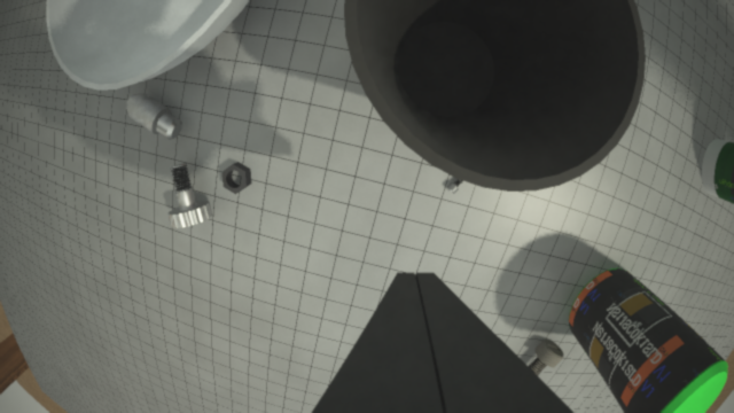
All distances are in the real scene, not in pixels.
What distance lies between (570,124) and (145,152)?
0.243 m

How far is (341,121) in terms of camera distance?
0.176 meters

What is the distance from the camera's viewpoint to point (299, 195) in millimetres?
190

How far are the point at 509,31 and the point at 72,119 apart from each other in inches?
12.45

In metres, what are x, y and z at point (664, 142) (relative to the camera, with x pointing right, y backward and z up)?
(0.216, -0.161, 0.046)

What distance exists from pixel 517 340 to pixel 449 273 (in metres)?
0.087

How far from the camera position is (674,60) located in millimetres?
142

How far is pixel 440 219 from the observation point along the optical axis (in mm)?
189

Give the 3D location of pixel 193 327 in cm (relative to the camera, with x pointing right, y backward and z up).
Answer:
(-14.5, -23.1, -10.1)

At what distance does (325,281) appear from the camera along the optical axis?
0.207m

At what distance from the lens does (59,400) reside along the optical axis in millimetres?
352

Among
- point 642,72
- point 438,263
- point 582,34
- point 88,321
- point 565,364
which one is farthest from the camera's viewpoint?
point 88,321

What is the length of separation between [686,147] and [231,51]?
1.083 ft

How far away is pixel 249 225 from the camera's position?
199 millimetres

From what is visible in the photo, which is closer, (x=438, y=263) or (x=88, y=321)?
(x=438, y=263)

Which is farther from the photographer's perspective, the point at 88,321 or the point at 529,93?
the point at 88,321

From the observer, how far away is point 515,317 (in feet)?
0.681
